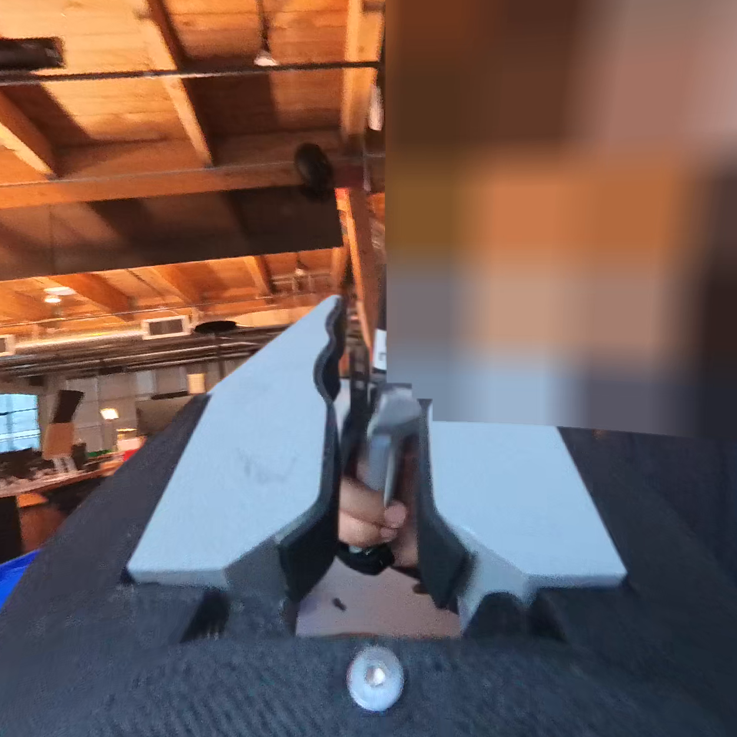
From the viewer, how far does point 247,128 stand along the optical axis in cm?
399.7

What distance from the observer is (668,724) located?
0.048 metres

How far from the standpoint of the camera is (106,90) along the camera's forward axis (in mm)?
3373

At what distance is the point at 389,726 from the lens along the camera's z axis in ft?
0.158

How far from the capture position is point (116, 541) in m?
0.070

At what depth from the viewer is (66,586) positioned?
64 millimetres

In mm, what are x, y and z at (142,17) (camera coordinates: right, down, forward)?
(-1216, -1906, 2507)

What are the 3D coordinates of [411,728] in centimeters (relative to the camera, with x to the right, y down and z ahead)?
(0.4, 3.5, 4.8)

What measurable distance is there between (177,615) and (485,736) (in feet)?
0.125

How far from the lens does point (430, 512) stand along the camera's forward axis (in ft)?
0.239

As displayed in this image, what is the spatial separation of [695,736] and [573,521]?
0.027 m

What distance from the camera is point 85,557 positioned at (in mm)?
68

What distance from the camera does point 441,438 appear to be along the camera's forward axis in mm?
85

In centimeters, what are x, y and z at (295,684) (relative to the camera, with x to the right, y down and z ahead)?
(-0.7, 3.3, 5.1)

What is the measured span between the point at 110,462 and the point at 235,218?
2.349 metres
